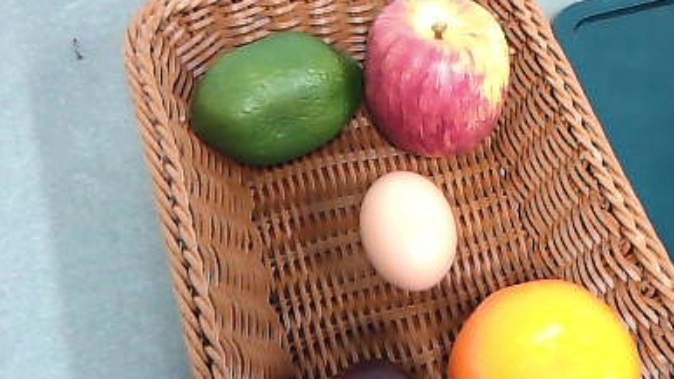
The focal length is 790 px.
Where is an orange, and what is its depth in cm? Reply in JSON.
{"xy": [545, 365], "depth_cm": 30.2}
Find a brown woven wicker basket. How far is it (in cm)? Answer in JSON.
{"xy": [285, 304], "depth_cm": 36.9}
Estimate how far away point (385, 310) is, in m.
0.374
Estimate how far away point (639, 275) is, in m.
0.339
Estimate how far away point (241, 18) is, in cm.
39.5
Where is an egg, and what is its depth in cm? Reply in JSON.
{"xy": [409, 238], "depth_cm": 34.9}
